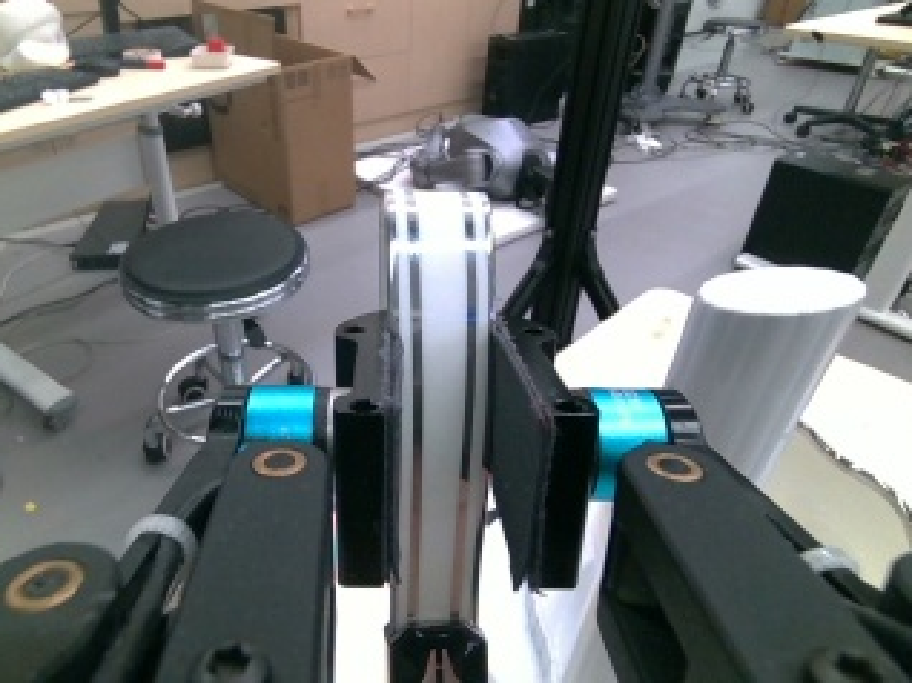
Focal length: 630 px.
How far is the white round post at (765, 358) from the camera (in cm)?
8.8
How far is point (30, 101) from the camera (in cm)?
111.8
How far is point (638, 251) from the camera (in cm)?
204.4
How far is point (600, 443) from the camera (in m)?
0.077
